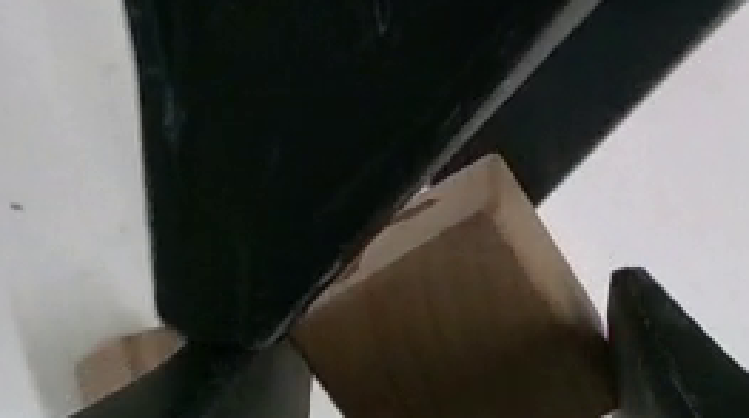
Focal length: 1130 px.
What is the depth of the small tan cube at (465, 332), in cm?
13.5
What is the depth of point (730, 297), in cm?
51.4
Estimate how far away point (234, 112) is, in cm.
10.7
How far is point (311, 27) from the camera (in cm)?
10.4
